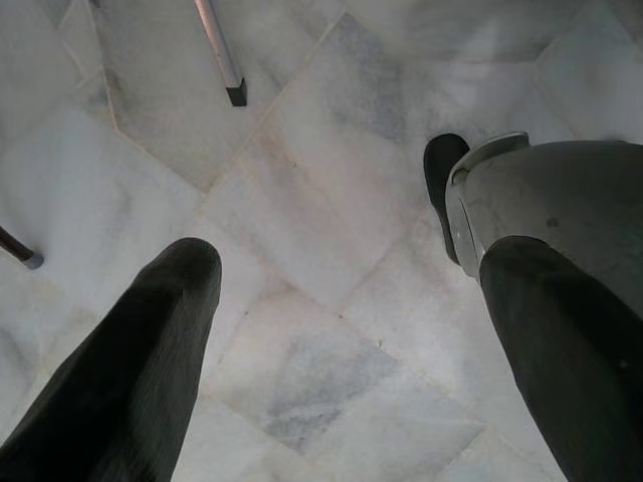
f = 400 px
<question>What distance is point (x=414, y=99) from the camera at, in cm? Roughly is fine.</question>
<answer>about 55 cm</answer>
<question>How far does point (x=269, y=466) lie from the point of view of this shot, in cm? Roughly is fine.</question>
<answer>about 69 cm</answer>
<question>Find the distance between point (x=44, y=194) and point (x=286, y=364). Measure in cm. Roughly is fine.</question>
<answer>about 46 cm</answer>
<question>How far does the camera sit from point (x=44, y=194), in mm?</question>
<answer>about 621 mm</answer>
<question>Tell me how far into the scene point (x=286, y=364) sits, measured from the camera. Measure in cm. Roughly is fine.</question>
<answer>about 64 cm</answer>
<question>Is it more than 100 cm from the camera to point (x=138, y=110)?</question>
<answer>nope</answer>
